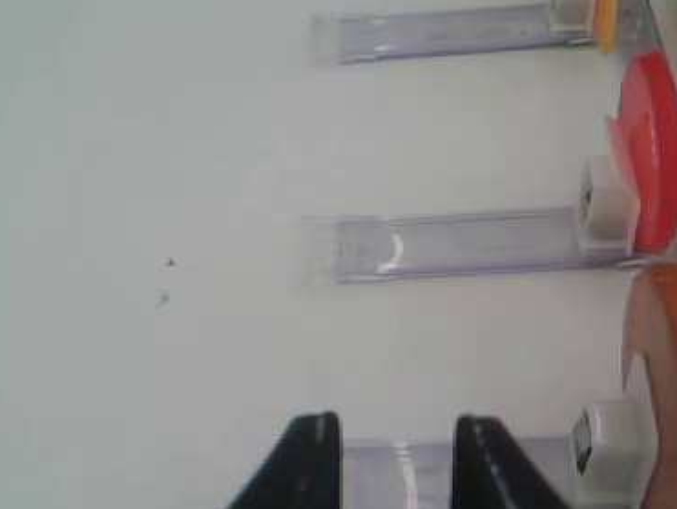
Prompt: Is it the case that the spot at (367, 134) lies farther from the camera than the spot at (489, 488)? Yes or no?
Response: yes

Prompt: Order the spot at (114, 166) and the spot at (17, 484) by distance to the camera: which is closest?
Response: spot at (17, 484)

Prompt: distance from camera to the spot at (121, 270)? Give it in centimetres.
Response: 39.6

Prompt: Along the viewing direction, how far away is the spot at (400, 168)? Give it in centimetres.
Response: 40.4

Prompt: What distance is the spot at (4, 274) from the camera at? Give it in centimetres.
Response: 40.7

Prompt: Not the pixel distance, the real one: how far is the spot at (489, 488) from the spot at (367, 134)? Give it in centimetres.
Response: 33.8

